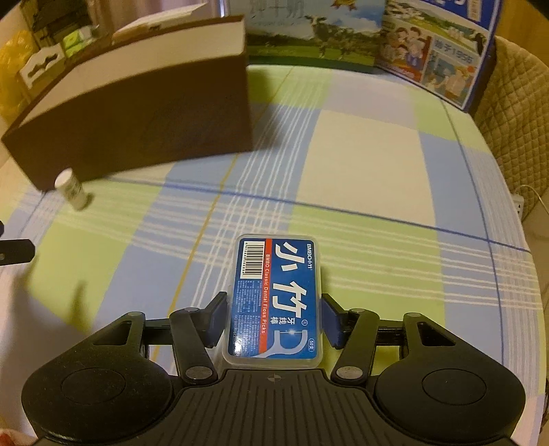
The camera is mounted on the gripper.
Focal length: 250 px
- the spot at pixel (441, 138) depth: 29.2 cm
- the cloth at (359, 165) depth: 26.0 cm
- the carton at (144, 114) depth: 20.6 cm
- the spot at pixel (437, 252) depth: 20.4 cm
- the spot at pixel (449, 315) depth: 17.3 cm
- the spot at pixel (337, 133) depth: 28.8 cm
